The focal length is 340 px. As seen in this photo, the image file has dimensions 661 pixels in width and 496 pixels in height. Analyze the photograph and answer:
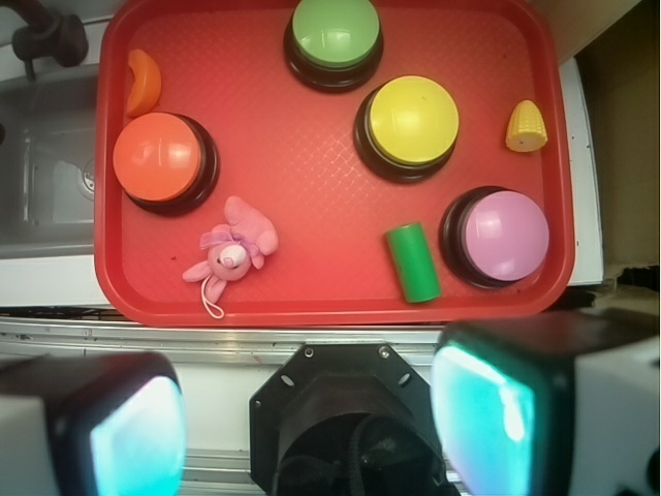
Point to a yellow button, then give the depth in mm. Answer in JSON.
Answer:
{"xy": [411, 122], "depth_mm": 270}

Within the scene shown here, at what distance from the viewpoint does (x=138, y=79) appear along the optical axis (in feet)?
0.96

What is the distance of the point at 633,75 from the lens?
0.28m

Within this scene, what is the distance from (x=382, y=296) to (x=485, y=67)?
0.784 ft

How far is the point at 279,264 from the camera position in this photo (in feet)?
0.98

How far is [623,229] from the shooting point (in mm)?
308

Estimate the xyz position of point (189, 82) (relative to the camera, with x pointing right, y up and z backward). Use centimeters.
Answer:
(-11.4, 15.7, -30.5)

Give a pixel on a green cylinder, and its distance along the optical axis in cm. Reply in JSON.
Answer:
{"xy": [413, 264], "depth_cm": 27.8}

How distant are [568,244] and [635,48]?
20.5 cm

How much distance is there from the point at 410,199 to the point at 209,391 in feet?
0.80

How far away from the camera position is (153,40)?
0.31m

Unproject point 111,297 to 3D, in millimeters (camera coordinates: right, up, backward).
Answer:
(-173, -37, -283)

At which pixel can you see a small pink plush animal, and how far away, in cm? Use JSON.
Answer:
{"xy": [231, 251], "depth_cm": 26.3}

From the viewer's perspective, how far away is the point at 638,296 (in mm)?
296

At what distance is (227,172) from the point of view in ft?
0.98

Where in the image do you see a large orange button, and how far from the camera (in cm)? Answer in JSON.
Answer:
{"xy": [161, 161], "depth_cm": 26.3}

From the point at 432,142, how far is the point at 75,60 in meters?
0.35

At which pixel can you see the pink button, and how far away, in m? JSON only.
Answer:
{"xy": [503, 236], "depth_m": 0.270}

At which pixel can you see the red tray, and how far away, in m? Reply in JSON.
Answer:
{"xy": [311, 176], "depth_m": 0.300}

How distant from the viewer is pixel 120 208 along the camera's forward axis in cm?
29.3
